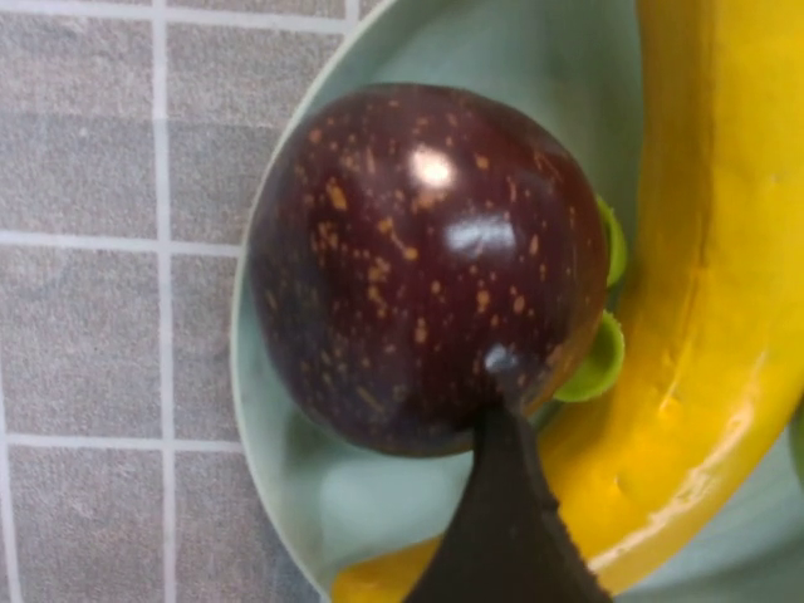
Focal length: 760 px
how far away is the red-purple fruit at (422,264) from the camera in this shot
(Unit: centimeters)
About 11cm
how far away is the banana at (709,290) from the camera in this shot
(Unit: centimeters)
About 13cm
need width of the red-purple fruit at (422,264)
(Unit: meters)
About 0.06m
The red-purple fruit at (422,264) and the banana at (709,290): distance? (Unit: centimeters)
About 5cm
